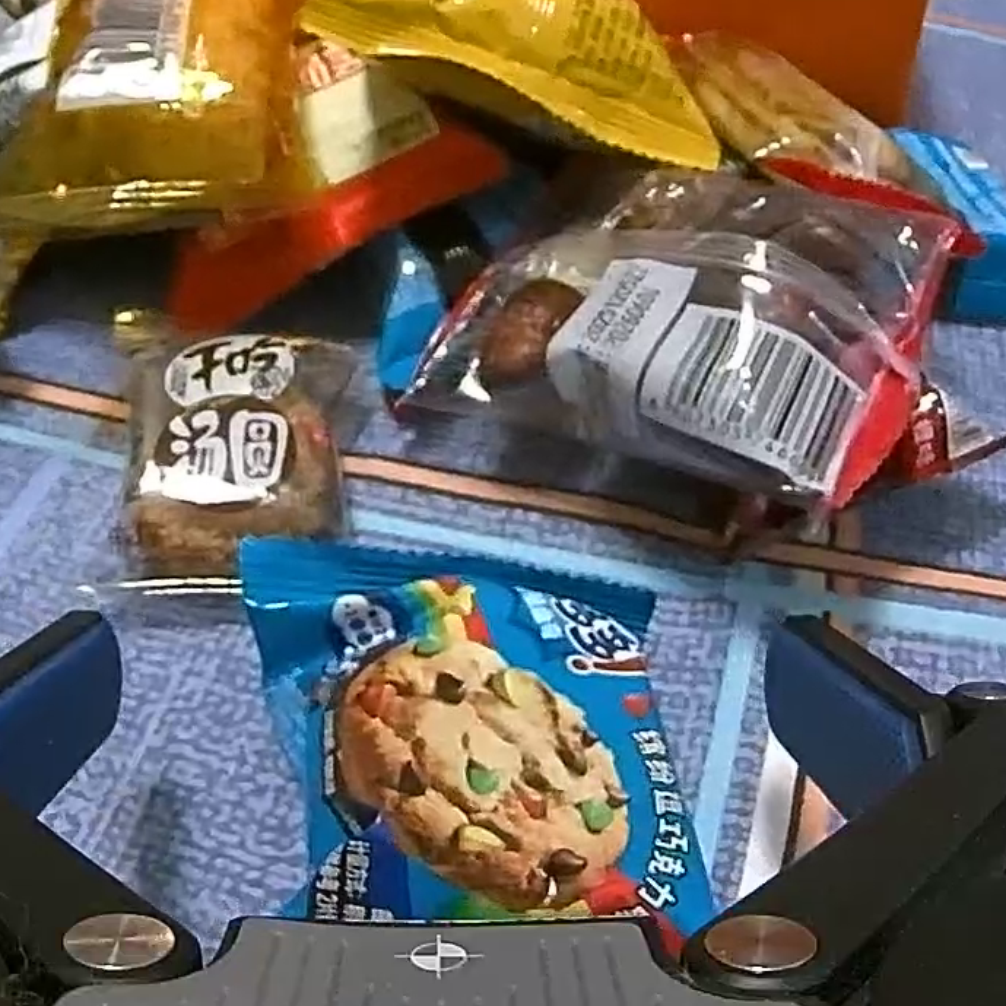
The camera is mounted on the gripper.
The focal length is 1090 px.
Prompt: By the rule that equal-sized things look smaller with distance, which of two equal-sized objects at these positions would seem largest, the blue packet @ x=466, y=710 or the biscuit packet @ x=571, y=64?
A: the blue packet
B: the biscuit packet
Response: A

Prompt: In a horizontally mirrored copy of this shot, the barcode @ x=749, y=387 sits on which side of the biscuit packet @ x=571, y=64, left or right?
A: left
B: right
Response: A

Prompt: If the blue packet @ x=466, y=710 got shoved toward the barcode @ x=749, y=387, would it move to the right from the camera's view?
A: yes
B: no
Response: A

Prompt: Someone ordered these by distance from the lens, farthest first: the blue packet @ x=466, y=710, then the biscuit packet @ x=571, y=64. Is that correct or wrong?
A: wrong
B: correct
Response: A

